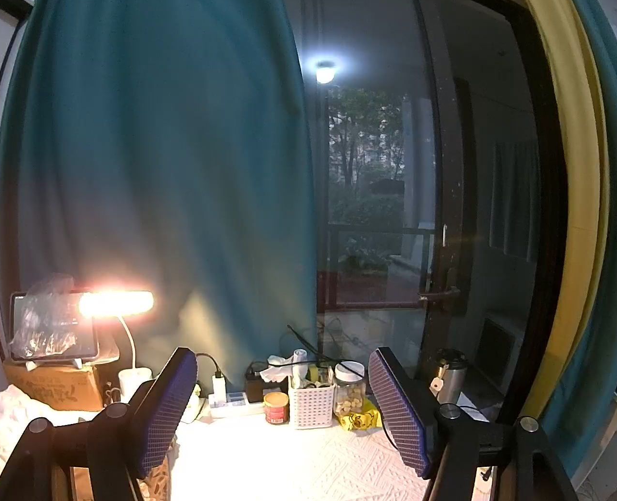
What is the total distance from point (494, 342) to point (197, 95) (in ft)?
3.844

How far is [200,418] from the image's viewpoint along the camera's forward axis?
58.4 centimetres

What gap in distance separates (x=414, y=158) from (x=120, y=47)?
0.682 metres

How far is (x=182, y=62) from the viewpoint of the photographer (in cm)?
41.0

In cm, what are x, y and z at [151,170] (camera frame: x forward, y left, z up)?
(49.9, 29.6, 15.9)

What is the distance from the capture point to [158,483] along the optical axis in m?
0.344

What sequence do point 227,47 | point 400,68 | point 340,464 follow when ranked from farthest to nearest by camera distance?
point 400,68
point 340,464
point 227,47

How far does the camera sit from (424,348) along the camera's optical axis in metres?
0.780

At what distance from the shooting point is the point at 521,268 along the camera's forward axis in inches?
33.93

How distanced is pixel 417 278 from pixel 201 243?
1.739ft

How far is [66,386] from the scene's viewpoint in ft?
1.510

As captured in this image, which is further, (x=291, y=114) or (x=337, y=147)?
(x=337, y=147)

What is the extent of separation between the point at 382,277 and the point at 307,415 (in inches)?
14.53

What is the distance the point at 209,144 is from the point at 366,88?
351 mm

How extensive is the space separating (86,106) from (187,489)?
77.4 centimetres

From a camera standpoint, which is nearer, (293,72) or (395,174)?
(293,72)

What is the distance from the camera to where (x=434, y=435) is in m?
0.063

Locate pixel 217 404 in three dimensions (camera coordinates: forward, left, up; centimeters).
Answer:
(61.6, 21.1, -36.6)

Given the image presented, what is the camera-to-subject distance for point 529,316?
2.740 ft

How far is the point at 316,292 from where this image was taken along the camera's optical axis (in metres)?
0.662

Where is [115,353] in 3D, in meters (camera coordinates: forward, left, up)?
(0.546, 0.440, -0.230)

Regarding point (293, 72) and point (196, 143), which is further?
point (196, 143)

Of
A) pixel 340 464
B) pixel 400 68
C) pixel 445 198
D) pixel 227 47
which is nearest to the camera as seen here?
pixel 227 47
